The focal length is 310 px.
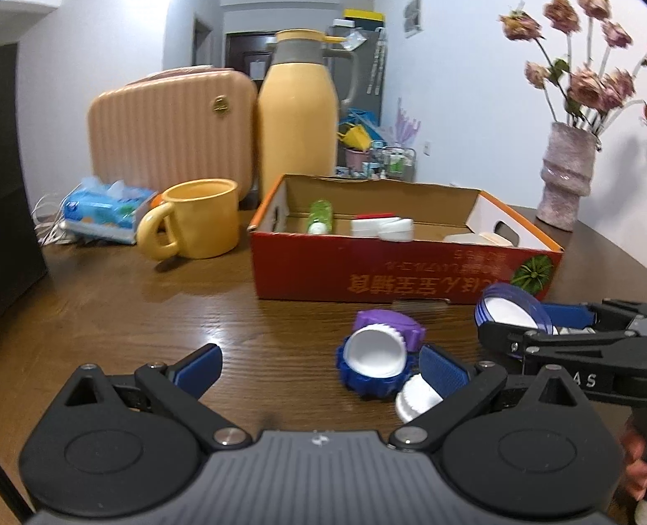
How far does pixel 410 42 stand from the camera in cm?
184.1

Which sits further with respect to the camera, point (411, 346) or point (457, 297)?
point (457, 297)

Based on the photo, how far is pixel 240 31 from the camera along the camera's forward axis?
3.496m

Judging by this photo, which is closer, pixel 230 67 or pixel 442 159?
pixel 442 159

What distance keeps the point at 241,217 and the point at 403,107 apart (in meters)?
2.174

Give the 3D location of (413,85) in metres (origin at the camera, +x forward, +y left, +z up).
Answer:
(1.923, -0.650, 1.294)

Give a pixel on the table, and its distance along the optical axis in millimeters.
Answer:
[136,309], 264 millimeters

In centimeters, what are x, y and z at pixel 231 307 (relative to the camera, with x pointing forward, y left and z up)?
(27.9, 8.6, -4.1)

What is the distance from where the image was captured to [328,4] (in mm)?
3280

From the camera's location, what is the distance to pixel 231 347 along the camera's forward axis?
232 millimetres

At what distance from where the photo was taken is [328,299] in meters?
0.289

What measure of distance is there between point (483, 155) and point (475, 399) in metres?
1.431

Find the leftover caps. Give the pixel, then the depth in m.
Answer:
(376, 358), 0.191 m

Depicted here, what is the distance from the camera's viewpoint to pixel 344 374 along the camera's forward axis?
196mm

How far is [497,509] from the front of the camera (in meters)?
0.033

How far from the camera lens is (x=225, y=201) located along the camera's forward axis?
345 millimetres

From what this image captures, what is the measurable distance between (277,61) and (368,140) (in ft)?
7.265

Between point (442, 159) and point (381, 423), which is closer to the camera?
point (381, 423)

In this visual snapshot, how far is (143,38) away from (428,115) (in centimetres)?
241.1
